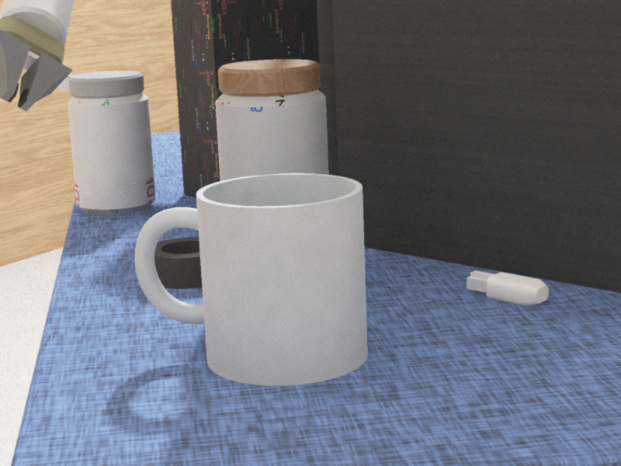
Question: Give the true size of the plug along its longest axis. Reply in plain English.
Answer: The actual length of the plug is close to 4.7cm.

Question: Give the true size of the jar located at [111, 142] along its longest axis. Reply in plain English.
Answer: The actual length of the jar located at [111, 142] is close to 10.9cm.

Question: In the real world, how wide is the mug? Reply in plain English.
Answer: A grasp on the mug requires a jaw opening of about 11.3cm.

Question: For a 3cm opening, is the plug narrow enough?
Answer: yes

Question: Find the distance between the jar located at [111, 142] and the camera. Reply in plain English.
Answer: The jar located at [111, 142] appears at a camera distance of 87.7cm.

